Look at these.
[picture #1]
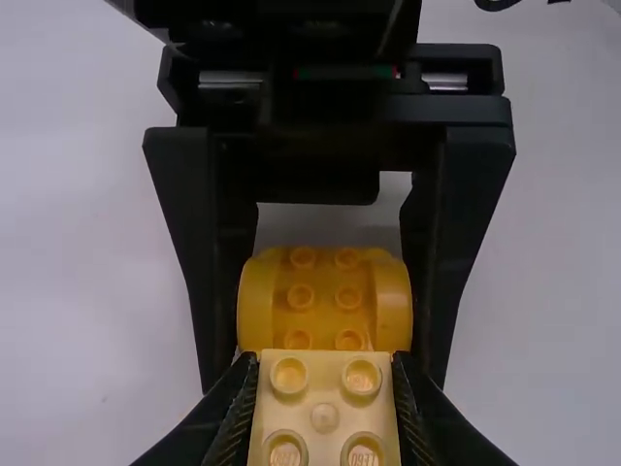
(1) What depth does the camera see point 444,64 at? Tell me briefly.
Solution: The distance between the lens and point 444,64 is 10.7 centimeters.
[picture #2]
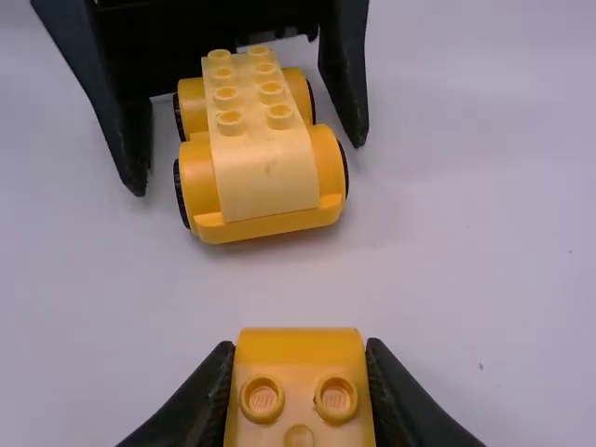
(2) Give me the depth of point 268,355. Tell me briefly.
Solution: Along the camera's viewing axis, point 268,355 is 8.8 centimeters out.
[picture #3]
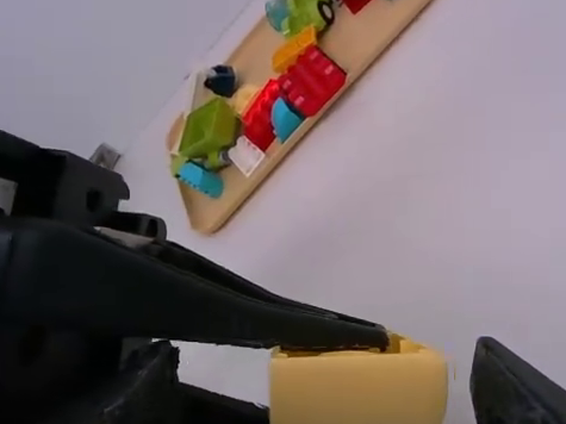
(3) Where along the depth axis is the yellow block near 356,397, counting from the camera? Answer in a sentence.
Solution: In this image, the depth of the yellow block near 356,397 is roughly 8.8 centimeters.
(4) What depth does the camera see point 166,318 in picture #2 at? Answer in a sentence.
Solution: Point 166,318 in picture #2 has a depth from the camera of 12.3 centimeters.
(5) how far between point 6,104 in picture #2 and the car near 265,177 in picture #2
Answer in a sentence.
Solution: From point 6,104 in picture #2 to the car near 265,177 in picture #2 it is 19.3 centimeters.
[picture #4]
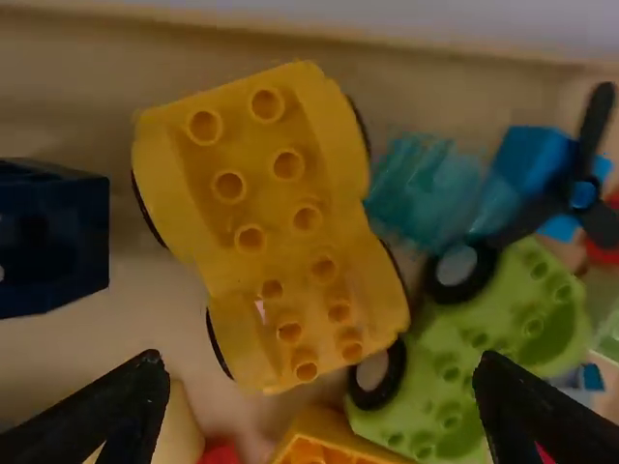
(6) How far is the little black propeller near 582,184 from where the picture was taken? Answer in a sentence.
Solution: By my estimate, the little black propeller near 582,184 is 12.3 centimeters from the camera.
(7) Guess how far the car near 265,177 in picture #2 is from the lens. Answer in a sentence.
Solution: The car near 265,177 in picture #2 has a depth from the camera of 12.4 centimeters.
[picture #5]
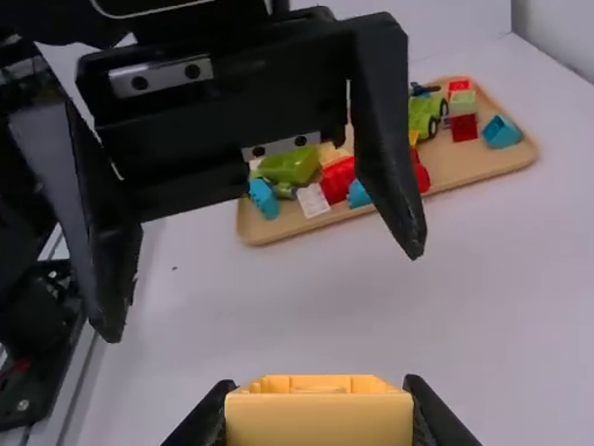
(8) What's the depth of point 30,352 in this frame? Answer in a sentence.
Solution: The estimated depth of point 30,352 from the camera is 46.1 centimeters.
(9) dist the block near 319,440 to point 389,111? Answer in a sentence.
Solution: The estimated distance from point 389,111 to the block near 319,440 is 10.9 centimeters.
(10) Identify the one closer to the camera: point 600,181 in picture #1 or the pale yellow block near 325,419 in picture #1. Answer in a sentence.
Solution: In the comparison between point 600,181 in picture #1 and the pale yellow block near 325,419 in picture #1, the closer to the camera is the pale yellow block near 325,419 in picture #1.
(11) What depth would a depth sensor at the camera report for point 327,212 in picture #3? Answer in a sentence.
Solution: Point 327,212 in picture #3 has a depth from the camera of 41.8 centimeters.
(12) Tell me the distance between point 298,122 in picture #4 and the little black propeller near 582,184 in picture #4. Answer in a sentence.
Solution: A string stretched from point 298,122 in picture #4 to the little black propeller near 582,184 in picture #4 would measure 9.6 centimeters.
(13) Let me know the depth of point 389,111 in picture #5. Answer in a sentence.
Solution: From the lens, point 389,111 in picture #5 is about 15.3 centimeters away.
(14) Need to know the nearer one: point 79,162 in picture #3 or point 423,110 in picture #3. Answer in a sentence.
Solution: Out of point 79,162 in picture #3 and point 423,110 in picture #3, closest to the camera is point 79,162 in picture #3.
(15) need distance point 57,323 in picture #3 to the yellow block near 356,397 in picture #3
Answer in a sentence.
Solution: The real-world distance between point 57,323 in picture #3 and the yellow block near 356,397 in picture #3 is approximately 6.1 centimeters.
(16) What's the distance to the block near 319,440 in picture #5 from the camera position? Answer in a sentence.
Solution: The block near 319,440 in picture #5 has a depth from the camera of 7.7 centimeters.
